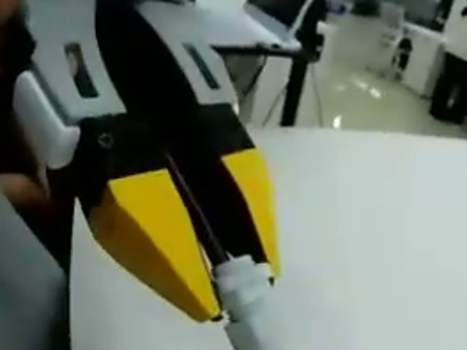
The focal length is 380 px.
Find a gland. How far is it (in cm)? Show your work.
Location: (250, 315)
Edge pixels: (224, 316), (274, 305)
Size in the image = sqrt((274 - 224)**2 + (316 - 305)**2) = 51 px
Physical size ~ 1.6 cm
Distance from the camera = focal length * physical size / size in the image = 380 * 1.6 / 51 = 11.9 cm
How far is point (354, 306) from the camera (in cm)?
35.4
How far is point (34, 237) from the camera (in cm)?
28.1
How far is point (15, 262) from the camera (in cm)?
24.6
